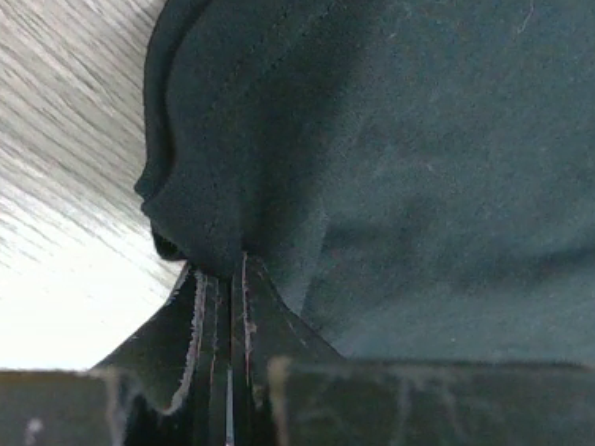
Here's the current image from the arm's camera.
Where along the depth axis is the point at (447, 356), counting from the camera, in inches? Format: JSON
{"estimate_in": 8.8}
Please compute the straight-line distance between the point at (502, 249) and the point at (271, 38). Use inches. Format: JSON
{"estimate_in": 4.1}
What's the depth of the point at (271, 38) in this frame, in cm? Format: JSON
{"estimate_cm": 13.6}
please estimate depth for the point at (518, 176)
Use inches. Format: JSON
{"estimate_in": 7.2}
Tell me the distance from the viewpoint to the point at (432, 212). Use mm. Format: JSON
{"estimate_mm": 181}
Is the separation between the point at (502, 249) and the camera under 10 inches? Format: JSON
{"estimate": true}
